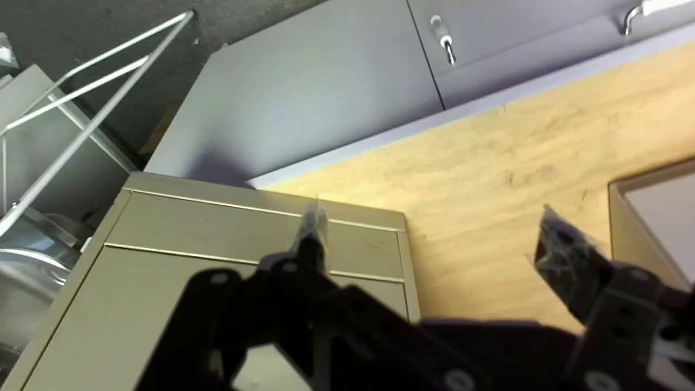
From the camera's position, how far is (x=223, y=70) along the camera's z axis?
103.1 centimetres

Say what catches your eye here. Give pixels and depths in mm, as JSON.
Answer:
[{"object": "drawer", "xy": [136, 304], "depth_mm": 401}]

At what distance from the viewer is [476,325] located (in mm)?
96

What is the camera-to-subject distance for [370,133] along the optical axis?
56.3 centimetres

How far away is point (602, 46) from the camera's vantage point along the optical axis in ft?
1.601

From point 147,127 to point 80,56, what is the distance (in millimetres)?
287

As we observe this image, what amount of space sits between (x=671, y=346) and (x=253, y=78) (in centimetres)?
90.0

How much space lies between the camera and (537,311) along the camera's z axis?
30.99 inches

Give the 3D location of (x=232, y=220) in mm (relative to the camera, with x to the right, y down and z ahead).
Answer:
(-149, 30, 502)

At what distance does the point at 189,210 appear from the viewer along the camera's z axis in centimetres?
50.0

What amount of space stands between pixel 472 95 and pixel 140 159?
1.334 meters

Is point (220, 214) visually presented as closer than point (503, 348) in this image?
No

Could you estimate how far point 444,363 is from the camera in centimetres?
7.2

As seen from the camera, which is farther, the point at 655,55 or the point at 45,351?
the point at 655,55

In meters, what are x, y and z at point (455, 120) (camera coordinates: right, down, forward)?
(0.128, -0.092, 0.484)

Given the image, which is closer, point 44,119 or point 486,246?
point 486,246

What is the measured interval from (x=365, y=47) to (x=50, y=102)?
1100 mm

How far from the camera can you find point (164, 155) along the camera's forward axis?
818mm
